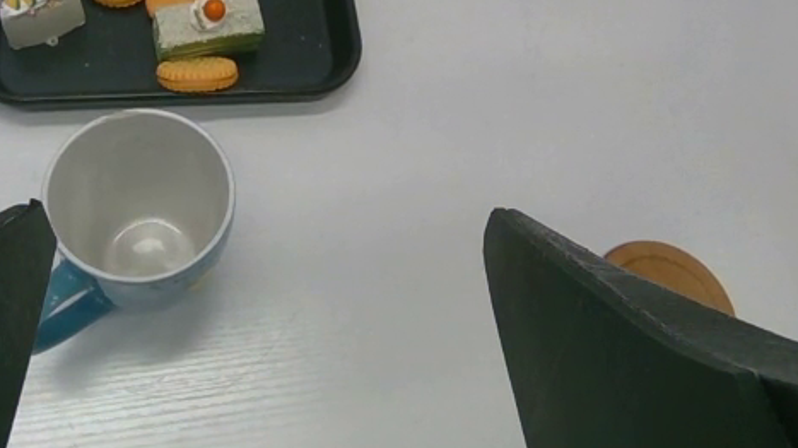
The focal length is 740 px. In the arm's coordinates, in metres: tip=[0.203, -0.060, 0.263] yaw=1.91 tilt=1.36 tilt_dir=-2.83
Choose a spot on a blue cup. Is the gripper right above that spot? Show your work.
Blue cup: at (140, 176)
Going straight down, the gripper lands at: (224, 401)
Gap right in the picture: about -0.049 m
Gap up in the picture: about 0.098 m
Picture right, in the arm's axes = (cos(yaw), sin(yaw)) = (cos(1.91), sin(1.91)) = (-0.333, 0.943)
Picture up, in the arm's axes = (-sin(yaw), cos(yaw)) = (-0.943, -0.333)
Move = gap right * picture right + gap up * picture up = -0.049 * (-0.333, 0.943) + 0.098 * (-0.943, -0.333) = (-0.076, -0.079) m
New position = tip + move = (0.203, -0.060) + (-0.076, -0.079) = (0.127, -0.139) m
Distance to move = sqrt((-0.076)^2 + (-0.079)^2) = 0.110 m
Lined up (within 0.02 m)? 0.110 >= 0.02, so no
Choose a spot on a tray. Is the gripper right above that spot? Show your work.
Tray: at (89, 70)
Going straight down, the gripper lands at: (224, 401)
Gap right in the picture: about -0.094 m
Gap up in the picture: about 0.190 m
Picture right, in the arm's axes = (cos(yaw), sin(yaw)) = (cos(1.91), sin(1.91)) = (-0.333, 0.943)
Picture up, in the arm's axes = (-sin(yaw), cos(yaw)) = (-0.943, -0.333)
Move = gap right * picture right + gap up * picture up = -0.094 * (-0.333, 0.943) + 0.190 * (-0.943, -0.333) = (-0.148, -0.152) m
New position = tip + move = (0.203, -0.060) + (-0.148, -0.152) = (0.055, -0.212) m
Distance to move = sqrt((-0.148)^2 + (-0.152)^2) = 0.212 m
Lined up (within 0.02 m)? 0.212 >= 0.02, so no
